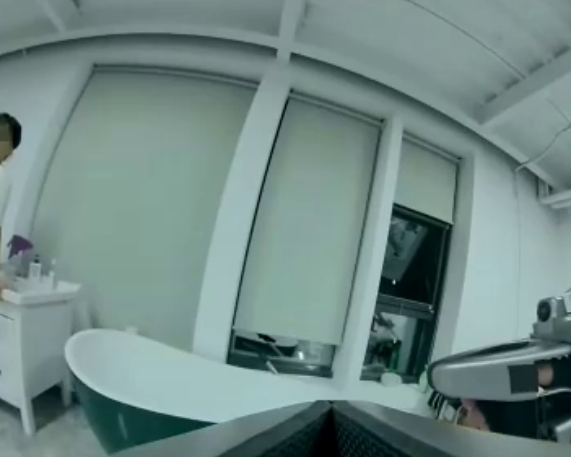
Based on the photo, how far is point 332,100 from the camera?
74.61 inches

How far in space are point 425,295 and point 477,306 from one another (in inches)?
17.57

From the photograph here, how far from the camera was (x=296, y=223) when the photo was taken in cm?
171.9

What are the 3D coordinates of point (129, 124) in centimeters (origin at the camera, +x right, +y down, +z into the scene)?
(-118.3, -81.6, 175.1)

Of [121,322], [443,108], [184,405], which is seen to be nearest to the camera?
[184,405]

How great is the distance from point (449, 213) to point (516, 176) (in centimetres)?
95.1

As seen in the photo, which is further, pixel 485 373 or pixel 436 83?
pixel 436 83

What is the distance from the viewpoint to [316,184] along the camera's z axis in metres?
1.792

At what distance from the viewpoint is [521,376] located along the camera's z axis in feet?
0.308

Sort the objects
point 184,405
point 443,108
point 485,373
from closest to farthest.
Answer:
point 485,373 < point 184,405 < point 443,108

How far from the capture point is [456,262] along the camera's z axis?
1.705 meters

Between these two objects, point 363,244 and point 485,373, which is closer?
point 485,373

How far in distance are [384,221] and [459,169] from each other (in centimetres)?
110.5

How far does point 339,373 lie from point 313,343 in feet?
0.948

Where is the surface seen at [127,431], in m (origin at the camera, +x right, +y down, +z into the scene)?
(-0.585, 0.658, 0.614)

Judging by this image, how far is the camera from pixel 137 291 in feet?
5.006

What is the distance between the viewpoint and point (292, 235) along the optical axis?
66.98 inches

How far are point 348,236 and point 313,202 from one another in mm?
355

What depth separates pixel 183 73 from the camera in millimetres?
1860

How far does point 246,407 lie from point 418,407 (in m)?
1.300

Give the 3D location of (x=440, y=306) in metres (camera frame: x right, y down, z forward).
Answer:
(1.286, 0.620, 1.722)

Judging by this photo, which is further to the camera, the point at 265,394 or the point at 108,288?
the point at 108,288

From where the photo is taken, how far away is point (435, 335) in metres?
1.662
